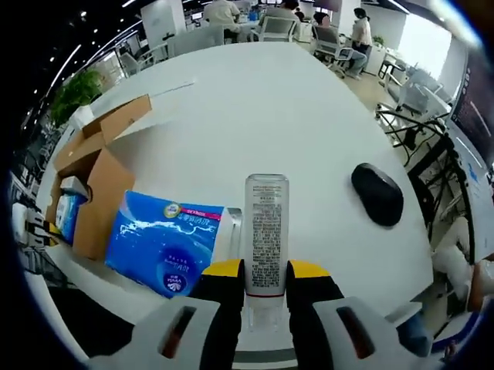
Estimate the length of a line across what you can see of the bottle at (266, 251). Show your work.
Actual size ≈ 2.7 cm
Opposite edges: (244, 251), (287, 252)
Apparent size = √((287 - 244)² + (252 - 251)²) = 43 px
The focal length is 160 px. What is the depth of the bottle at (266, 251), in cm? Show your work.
Depth = focal length · actual size / apparent size = 160 · 2.7 / 43 = 10.0 cm
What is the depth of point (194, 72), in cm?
43.3
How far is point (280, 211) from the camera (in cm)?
10.1
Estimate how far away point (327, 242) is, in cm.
17.4
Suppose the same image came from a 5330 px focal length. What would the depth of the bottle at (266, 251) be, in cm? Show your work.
Depth = focal length · actual size / apparent size = 5330 · 2.7 / 43 = 334.7 cm
